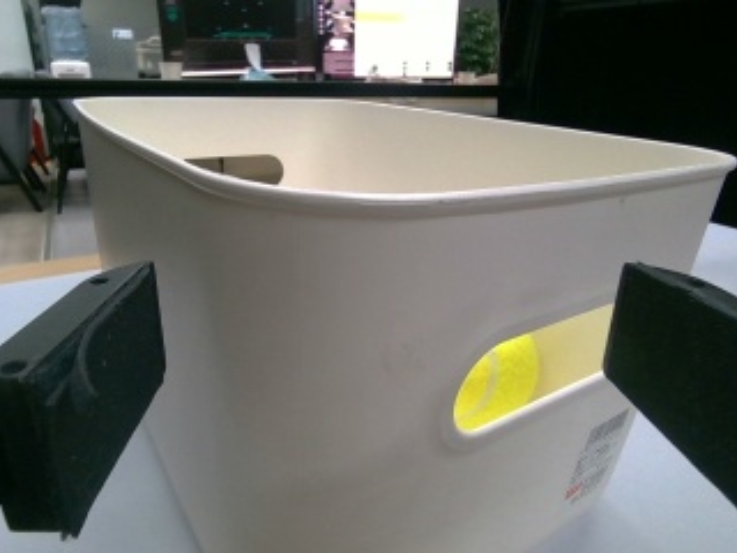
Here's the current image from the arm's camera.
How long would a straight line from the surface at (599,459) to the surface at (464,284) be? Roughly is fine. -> I'd say 0.14 meters.
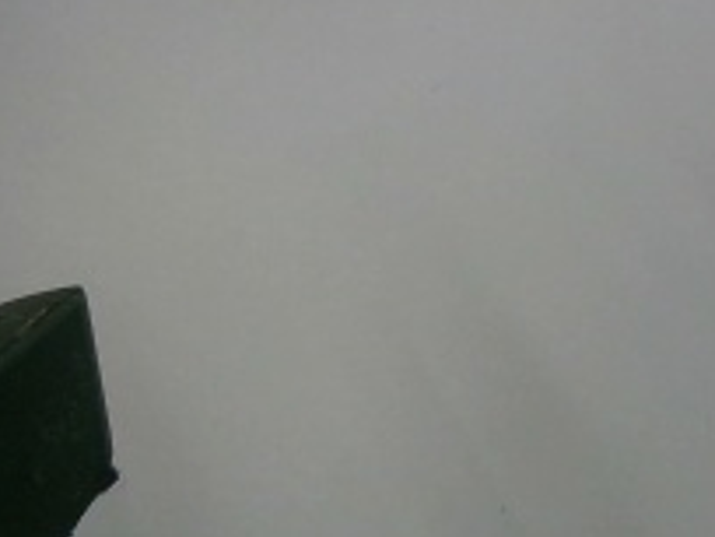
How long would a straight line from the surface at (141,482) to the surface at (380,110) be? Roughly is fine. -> I'd say 0.13 meters.
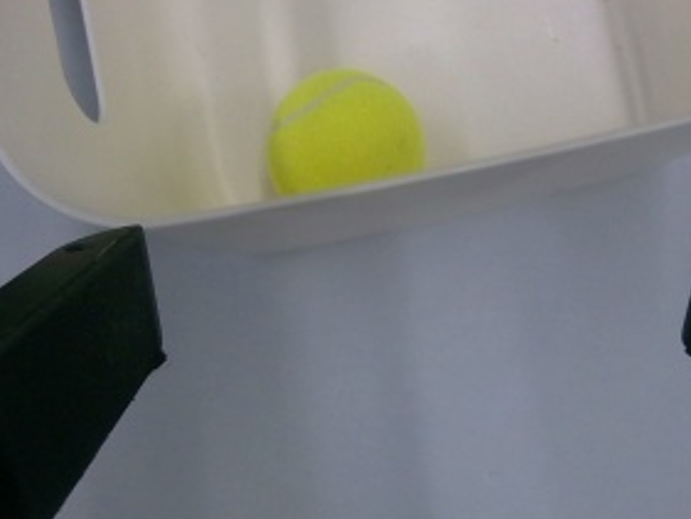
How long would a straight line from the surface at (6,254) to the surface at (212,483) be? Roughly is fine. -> I'd say 0.15 meters.
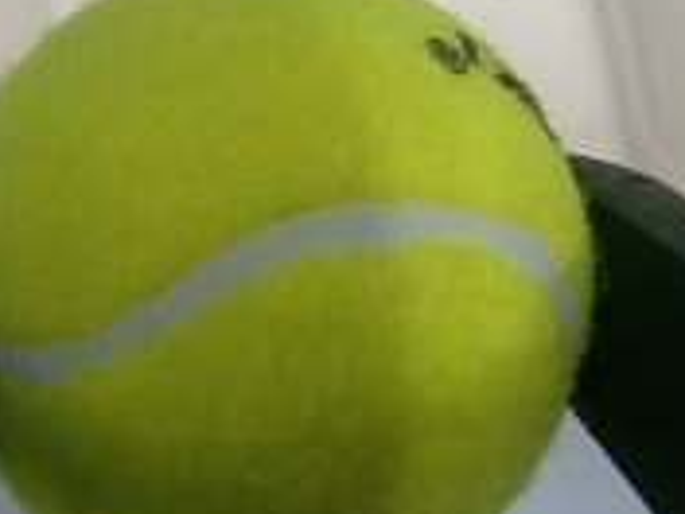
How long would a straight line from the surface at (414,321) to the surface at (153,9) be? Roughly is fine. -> I'd say 0.04 meters.
